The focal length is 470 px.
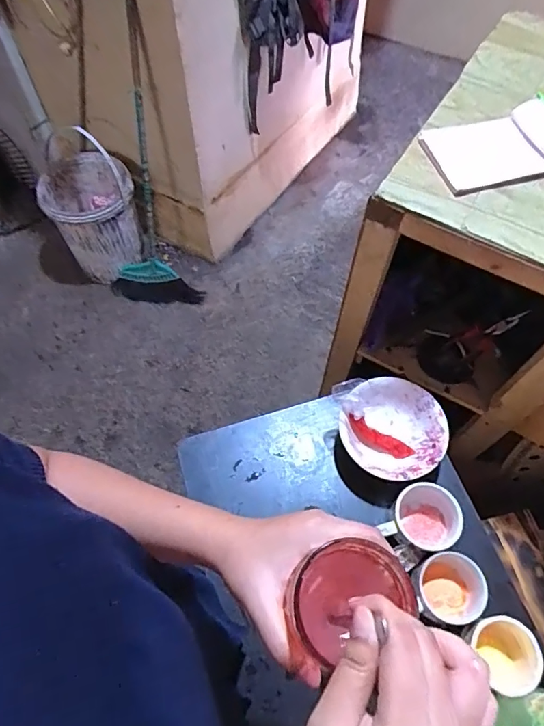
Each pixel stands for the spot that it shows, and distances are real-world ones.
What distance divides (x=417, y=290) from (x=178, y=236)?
108.8 cm

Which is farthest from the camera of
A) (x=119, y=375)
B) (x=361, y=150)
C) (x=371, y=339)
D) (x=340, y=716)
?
(x=361, y=150)

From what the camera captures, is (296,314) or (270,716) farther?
(296,314)

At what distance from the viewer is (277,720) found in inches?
22.00

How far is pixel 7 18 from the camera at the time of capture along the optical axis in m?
1.245

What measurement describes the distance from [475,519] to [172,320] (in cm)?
120.6

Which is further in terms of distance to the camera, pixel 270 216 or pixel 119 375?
pixel 270 216

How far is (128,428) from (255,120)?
3.451 feet

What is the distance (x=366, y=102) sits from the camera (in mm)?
2115

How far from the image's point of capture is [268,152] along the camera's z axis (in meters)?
1.685

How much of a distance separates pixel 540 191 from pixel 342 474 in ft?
1.482

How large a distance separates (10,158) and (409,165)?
5.459ft

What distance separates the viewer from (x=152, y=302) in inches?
64.87

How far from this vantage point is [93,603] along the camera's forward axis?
289 millimetres

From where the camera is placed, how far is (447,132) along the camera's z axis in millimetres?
626

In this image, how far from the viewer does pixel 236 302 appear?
5.448 ft

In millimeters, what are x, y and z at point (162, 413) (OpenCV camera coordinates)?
(-347, 159, 1492)

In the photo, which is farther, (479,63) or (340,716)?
(479,63)

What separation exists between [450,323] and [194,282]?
1.083 m

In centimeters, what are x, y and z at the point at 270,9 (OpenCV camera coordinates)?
(-0.4, -92.7, 123.9)

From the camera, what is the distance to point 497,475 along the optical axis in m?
0.932

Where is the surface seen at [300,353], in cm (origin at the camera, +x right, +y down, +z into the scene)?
(9.4, -3.3, 155.8)

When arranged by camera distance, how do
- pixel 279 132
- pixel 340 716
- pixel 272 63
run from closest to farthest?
pixel 340 716, pixel 272 63, pixel 279 132
